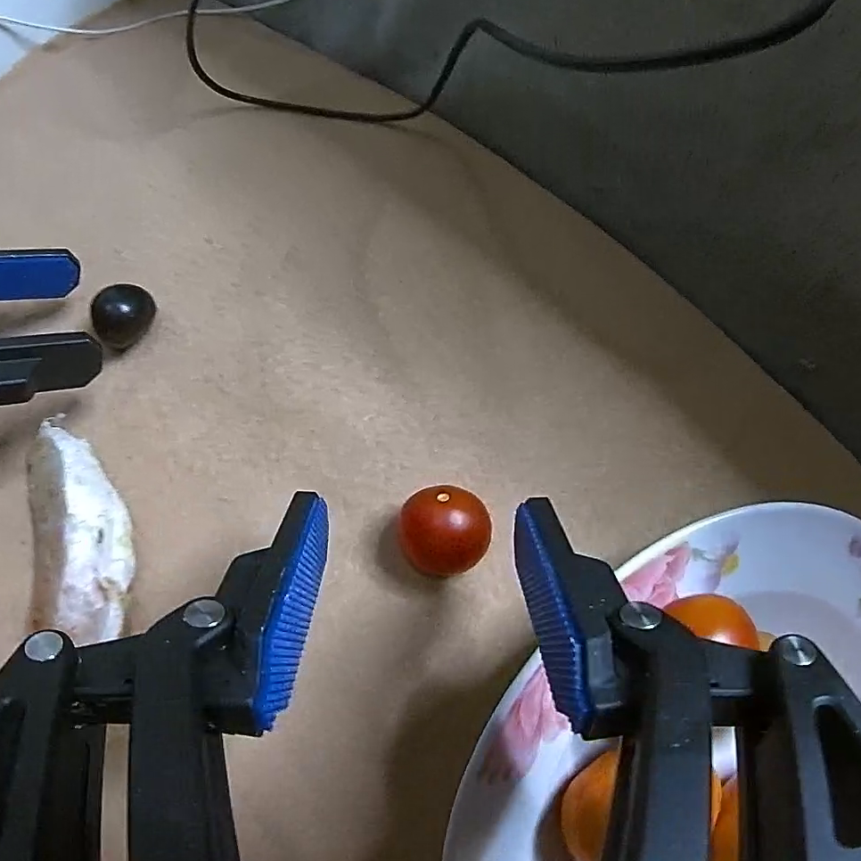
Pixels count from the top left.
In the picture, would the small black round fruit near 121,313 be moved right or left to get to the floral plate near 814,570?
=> Right
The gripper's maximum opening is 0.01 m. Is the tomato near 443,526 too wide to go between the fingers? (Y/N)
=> Y
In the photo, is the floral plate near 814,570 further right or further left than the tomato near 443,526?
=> Right
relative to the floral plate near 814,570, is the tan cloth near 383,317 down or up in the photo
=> Up
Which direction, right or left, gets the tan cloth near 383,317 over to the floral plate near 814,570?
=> Right
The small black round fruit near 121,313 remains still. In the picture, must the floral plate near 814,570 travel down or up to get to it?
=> Up
